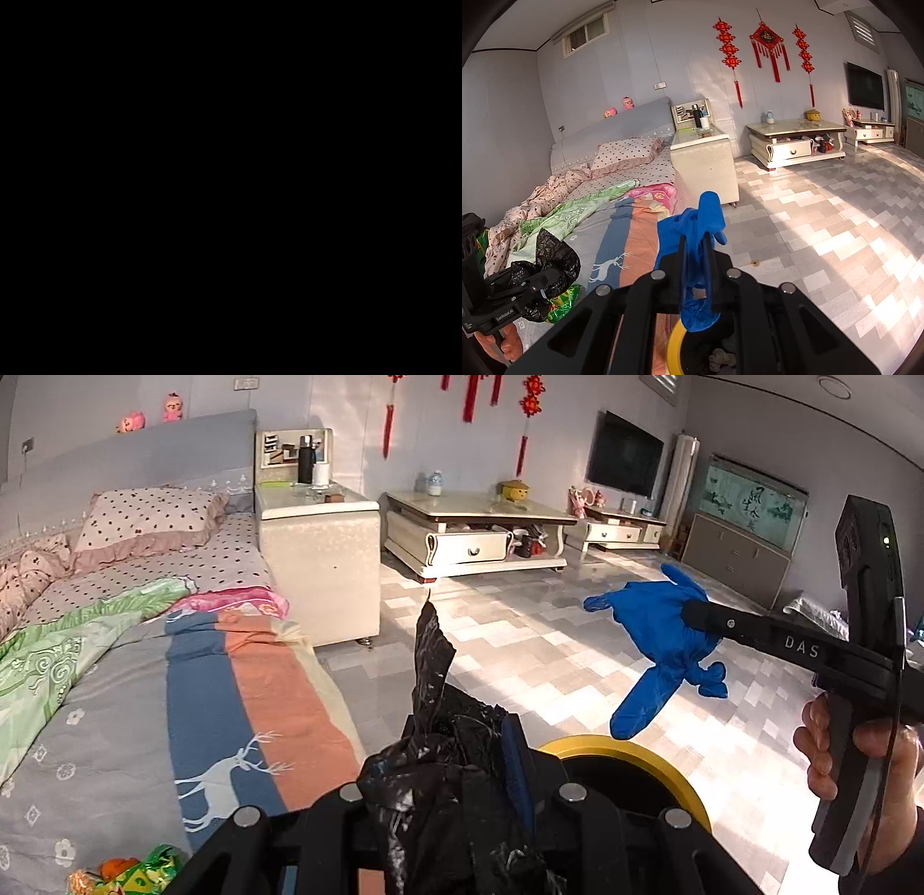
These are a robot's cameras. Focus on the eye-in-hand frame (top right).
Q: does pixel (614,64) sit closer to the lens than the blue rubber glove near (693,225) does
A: No
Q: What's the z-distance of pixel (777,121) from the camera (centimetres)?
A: Maybe 213.8 cm.
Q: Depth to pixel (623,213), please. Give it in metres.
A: Depth: 0.745 m.
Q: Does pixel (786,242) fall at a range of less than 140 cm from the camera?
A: Yes
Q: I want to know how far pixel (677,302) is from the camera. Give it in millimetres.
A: Somewhere near 64 mm.
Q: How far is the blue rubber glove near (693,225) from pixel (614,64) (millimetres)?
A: approx 2676 mm
